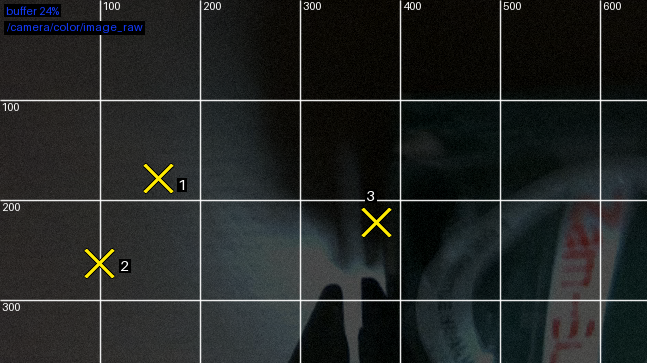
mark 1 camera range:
10 centimetres.
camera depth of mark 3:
10 centimetres.
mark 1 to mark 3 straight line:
5 centimetres.
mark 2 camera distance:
11 centimetres.
